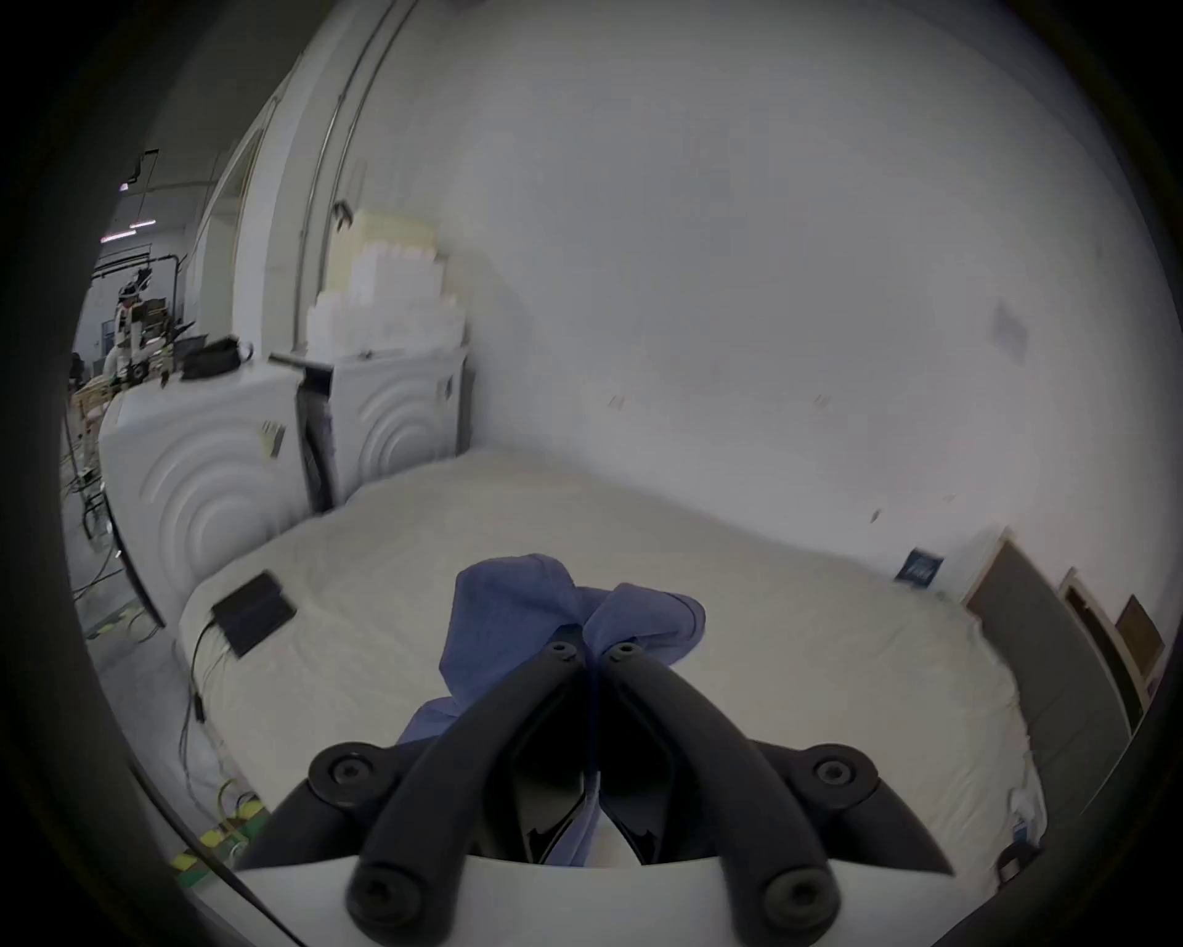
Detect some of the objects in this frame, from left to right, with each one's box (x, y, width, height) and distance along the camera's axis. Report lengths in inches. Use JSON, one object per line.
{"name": "white washing machine", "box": [301, 347, 165, 159], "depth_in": 35.6}
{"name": "white foam block", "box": [305, 292, 36, 69], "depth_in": 27.9}
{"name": "yellow foam block", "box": [324, 209, 113, 84], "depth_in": 31.2}
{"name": "white foam block", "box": [349, 244, 95, 62], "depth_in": 30.9}
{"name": "white foam block", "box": [370, 299, 96, 54], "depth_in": 39.5}

